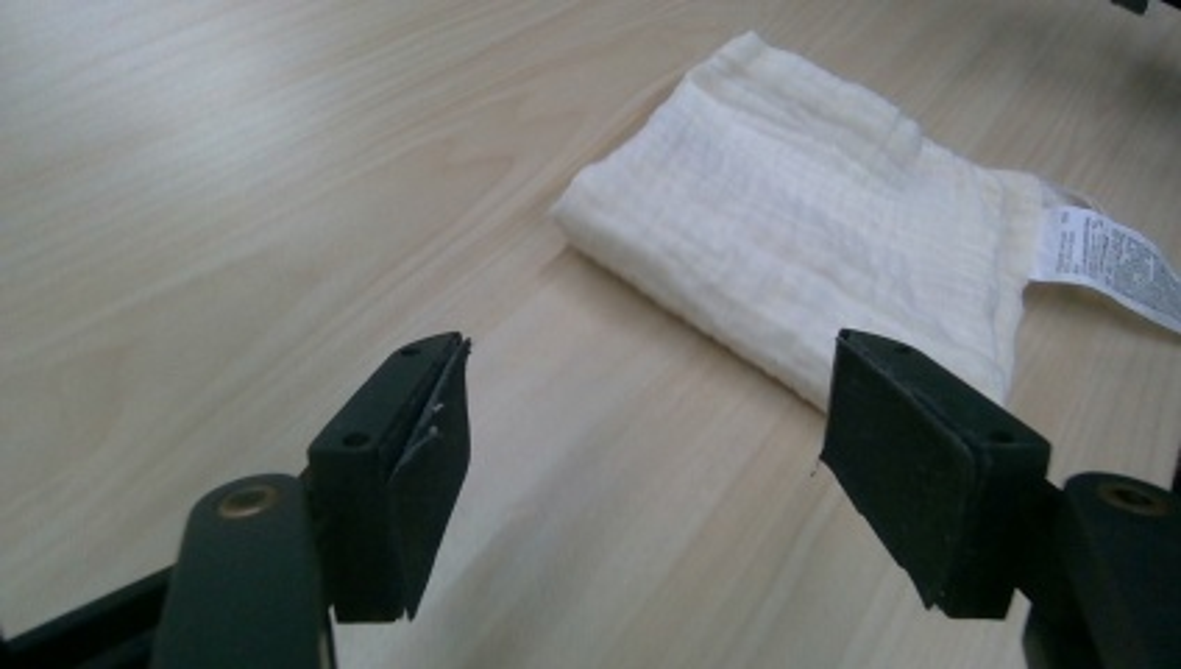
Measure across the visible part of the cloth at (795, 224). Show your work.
Physical size ~ 14.8 cm
Edge pixels: (633, 140), (1011, 336)
Size in the image = sqrt((1011 - 633)**2 + (336 - 140)**2) = 426 px
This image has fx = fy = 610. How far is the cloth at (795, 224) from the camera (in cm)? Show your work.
Distance from the camera = focal length * physical size / size in the image = 610 * 14.8 / 426 = 21.2 cm
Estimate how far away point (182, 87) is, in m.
0.22
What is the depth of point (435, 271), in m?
0.19
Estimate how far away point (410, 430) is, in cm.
7.4
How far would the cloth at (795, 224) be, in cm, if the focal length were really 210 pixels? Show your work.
Distance from the camera = focal length * physical size / size in the image = 210 * 14.8 / 426 = 7.3 cm
